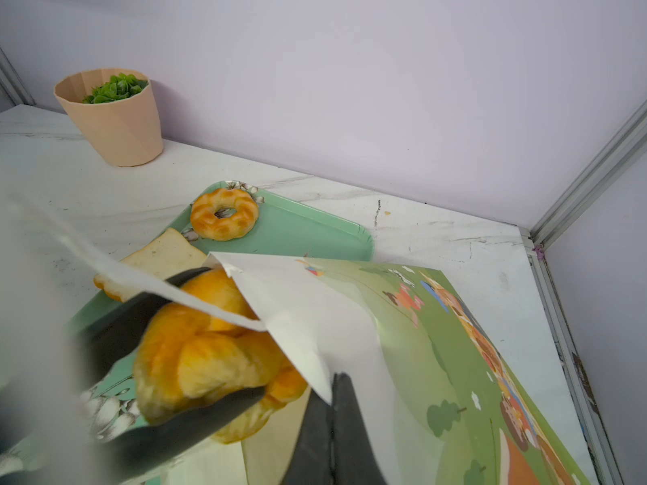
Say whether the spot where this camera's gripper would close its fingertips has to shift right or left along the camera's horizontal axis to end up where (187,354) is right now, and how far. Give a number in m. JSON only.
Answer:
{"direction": "left", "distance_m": 0.056}

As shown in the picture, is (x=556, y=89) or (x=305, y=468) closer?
(x=305, y=468)

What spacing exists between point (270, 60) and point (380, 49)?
185mm

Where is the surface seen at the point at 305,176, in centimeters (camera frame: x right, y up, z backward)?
(-3.6, 12.7, -55.5)

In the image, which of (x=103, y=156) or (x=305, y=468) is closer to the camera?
(x=305, y=468)

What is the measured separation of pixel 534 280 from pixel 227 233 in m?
0.519

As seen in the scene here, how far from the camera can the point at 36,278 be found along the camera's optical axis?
372 mm

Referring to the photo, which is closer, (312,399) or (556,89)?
(312,399)

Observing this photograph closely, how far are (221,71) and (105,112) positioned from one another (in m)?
0.196

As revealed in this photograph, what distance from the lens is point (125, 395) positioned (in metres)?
0.296

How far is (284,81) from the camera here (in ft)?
1.549

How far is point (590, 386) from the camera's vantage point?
39.2 cm

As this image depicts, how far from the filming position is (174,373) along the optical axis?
10.9 centimetres

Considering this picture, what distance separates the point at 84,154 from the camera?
53.6 cm

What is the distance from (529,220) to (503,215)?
0.163 feet

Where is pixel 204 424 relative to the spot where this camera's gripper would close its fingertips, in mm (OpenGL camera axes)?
(-46, -16, -10)

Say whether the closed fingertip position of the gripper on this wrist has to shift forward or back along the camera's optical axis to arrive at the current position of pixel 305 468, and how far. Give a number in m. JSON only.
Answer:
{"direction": "back", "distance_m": 0.034}

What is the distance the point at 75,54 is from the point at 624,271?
3.320 feet

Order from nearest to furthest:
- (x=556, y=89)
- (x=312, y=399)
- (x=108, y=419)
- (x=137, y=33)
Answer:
(x=312, y=399) → (x=108, y=419) → (x=556, y=89) → (x=137, y=33)

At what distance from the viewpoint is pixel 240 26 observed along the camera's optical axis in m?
0.433

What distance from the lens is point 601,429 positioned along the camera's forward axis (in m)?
0.355

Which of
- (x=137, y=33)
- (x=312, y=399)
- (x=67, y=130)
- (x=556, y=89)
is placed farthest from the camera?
(x=67, y=130)

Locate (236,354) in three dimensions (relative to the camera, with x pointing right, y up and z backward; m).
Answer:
(-0.036, -0.044, -0.116)

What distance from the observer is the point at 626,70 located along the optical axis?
351 mm

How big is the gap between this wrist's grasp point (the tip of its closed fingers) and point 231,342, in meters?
0.046

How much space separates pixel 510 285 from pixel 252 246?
0.419 m

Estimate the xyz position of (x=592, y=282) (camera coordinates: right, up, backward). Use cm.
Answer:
(42.8, -5.9, -42.3)
